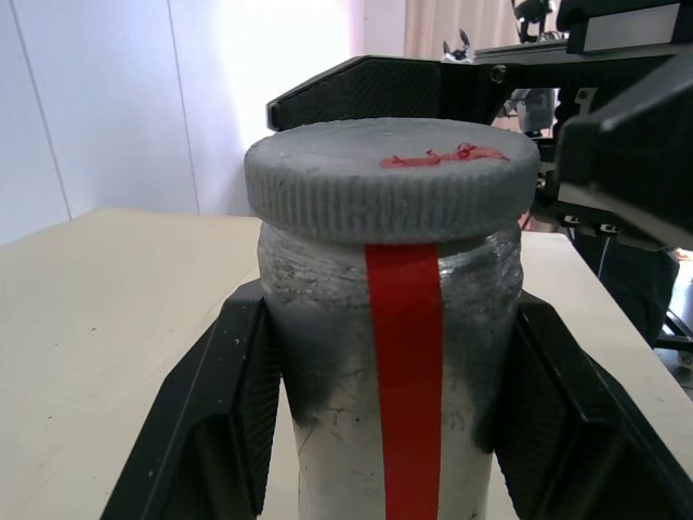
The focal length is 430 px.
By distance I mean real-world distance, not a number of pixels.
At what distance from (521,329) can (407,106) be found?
0.189 feet

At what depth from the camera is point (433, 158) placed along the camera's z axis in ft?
0.20

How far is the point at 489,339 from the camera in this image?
2.60 inches

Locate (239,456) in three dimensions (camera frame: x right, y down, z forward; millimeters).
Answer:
(-15, 28, 61)

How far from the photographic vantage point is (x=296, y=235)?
6.3 centimetres

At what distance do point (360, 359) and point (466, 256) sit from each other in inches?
0.87

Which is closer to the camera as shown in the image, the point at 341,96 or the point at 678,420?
the point at 341,96

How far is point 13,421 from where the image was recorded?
11.66 inches

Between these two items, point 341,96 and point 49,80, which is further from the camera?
point 49,80

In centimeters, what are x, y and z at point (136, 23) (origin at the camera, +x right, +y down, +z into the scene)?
(-39.6, -45.0, 79.3)

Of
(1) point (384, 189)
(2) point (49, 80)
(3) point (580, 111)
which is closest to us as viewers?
(1) point (384, 189)

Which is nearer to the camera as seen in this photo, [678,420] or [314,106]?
[314,106]

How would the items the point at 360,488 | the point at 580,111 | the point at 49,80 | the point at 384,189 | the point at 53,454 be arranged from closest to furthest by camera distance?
1. the point at 384,189
2. the point at 360,488
3. the point at 580,111
4. the point at 53,454
5. the point at 49,80

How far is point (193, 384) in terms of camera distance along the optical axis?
0.06 m

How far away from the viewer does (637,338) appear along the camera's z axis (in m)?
0.38

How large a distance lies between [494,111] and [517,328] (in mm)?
68

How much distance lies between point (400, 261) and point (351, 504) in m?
0.05

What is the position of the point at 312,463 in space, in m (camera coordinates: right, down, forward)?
(-0.007, 0.039, 0.081)

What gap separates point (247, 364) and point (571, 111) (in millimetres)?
100

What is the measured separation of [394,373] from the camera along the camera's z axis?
0.212 ft

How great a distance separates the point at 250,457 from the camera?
0.06 metres

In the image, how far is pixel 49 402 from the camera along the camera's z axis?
0.31 meters

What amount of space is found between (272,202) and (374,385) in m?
0.03
